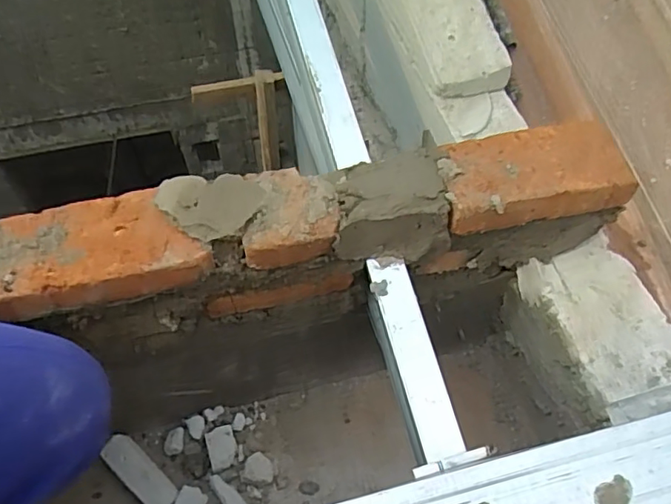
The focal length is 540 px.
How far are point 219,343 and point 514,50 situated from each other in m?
0.869

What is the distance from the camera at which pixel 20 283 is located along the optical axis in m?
0.434

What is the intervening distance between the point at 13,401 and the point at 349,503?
0.243 metres

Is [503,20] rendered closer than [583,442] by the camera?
No

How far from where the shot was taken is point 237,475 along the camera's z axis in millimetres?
597

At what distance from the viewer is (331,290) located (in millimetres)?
534

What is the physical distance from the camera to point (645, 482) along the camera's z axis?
1.317 feet

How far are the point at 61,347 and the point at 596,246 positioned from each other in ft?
1.666

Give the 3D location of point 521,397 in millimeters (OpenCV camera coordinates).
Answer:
(216, 170, 633)

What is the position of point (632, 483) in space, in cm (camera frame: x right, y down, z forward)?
(22.0, 17.1, 40.2)

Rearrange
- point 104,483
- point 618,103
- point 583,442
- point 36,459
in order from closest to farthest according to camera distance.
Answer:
point 36,459, point 583,442, point 104,483, point 618,103

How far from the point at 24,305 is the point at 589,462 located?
18.00 inches

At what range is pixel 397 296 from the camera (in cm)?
48.8

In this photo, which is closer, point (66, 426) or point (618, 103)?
point (66, 426)

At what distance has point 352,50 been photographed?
1.042m

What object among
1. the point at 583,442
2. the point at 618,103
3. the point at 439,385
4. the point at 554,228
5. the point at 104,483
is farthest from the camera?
the point at 618,103

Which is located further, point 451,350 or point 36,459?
point 451,350

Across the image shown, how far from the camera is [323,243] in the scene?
0.470m

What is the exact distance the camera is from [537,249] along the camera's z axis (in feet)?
1.784

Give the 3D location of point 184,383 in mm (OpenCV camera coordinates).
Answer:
(-161, 140, 577)

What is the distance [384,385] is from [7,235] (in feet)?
1.409

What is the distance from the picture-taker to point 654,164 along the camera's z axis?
981mm

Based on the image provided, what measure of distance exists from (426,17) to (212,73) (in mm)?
2072
